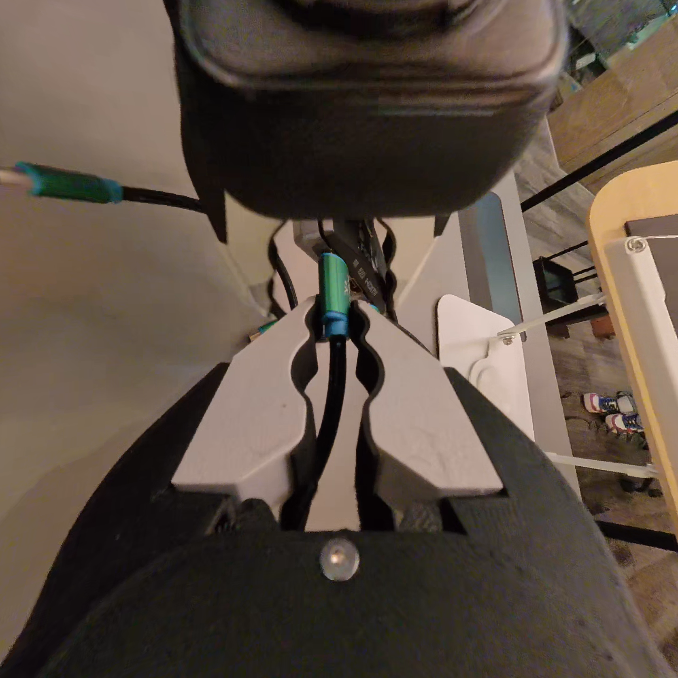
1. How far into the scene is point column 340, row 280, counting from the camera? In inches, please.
5.0
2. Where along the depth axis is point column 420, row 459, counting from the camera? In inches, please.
2.7
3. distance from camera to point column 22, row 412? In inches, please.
6.9
